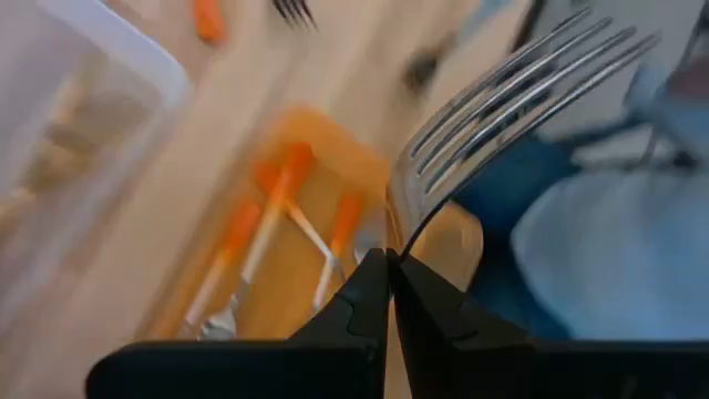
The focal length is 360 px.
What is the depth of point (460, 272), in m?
0.350
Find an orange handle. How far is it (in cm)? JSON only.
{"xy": [211, 28], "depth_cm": 25.2}
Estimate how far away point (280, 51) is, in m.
0.276
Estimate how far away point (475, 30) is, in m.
0.358
